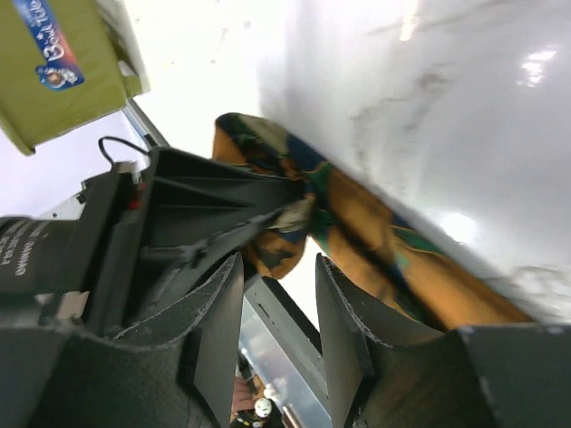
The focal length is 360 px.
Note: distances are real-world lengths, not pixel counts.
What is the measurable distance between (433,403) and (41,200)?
0.935 m

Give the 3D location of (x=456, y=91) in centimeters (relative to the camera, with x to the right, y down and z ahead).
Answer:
(4.9, -3.5, 10.1)

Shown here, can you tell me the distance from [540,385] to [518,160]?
0.082 m

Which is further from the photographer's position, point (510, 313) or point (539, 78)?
point (510, 313)

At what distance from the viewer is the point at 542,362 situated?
3.2cm

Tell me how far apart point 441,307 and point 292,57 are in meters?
0.124

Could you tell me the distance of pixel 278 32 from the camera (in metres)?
0.160

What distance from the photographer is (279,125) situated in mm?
200

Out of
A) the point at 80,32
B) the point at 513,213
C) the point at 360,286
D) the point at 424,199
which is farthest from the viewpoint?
the point at 80,32

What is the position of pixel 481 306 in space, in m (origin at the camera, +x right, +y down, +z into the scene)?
(0.068, 0.032, 0.123)

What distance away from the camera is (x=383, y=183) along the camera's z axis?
147mm

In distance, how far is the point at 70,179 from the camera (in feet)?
2.634

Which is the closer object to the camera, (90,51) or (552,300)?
(552,300)

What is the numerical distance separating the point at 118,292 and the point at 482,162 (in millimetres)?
121

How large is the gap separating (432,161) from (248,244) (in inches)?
4.19

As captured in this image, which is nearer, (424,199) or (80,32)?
(424,199)

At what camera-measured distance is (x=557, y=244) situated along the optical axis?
0.317 ft

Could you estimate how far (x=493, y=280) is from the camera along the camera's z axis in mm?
122

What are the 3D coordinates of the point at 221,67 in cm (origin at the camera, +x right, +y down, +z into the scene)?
(-4.2, -9.6, 23.1)

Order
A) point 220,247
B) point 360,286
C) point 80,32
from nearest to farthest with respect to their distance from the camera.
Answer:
point 220,247 → point 360,286 → point 80,32

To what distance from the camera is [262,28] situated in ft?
0.558

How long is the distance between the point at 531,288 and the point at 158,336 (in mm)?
110

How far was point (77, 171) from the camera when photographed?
80.4 cm
